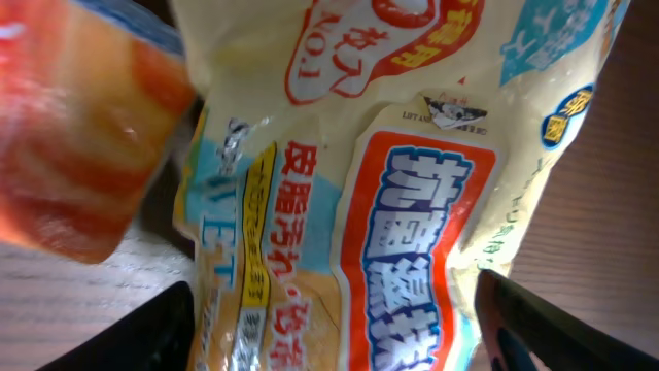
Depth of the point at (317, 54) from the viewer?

About 7.0 cm from the camera.

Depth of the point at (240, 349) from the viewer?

Maybe 7.8 cm.

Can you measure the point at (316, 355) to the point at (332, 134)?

Around 5.3 cm, point to point.

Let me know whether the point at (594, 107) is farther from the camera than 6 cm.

Yep

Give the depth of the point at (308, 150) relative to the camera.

The point at (308, 150) sits about 7.2 cm away.

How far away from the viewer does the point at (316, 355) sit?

Around 8.1 cm.

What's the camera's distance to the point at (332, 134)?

The point at (332, 134) sits about 7.3 cm away.

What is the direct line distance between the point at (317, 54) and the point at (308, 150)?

It comes to 2.0 cm.

